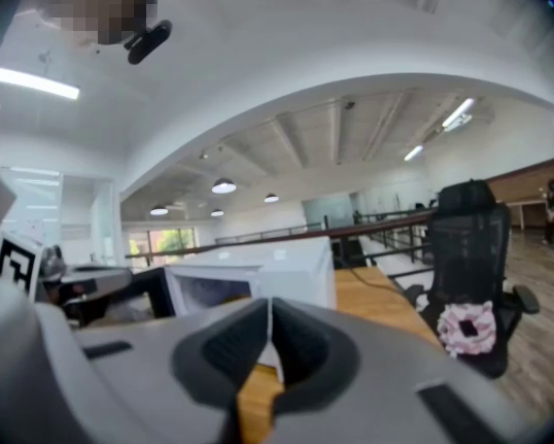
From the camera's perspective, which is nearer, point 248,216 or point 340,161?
point 340,161

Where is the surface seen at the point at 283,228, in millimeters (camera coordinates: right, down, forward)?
(232, 211, 5306)

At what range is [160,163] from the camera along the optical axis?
5.418 ft

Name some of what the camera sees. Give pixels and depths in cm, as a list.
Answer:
- microwave (244, 272): 27.9 cm

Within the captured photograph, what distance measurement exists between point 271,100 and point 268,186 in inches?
171.69

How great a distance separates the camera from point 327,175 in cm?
496.9

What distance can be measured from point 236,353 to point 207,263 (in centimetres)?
29.9

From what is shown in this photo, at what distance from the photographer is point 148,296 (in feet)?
1.024

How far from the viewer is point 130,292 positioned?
26.5 centimetres

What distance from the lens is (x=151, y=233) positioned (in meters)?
4.632

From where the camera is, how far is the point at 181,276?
1.295 feet

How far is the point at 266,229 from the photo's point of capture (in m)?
5.402

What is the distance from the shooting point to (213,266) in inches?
11.87

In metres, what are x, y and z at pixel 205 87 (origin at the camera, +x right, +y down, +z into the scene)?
(-0.836, -1.621, 1.399)

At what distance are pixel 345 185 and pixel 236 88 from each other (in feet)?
14.493

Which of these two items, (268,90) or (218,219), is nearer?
(268,90)

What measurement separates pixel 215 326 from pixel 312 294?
0.548 feet

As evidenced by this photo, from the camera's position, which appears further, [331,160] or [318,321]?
[331,160]
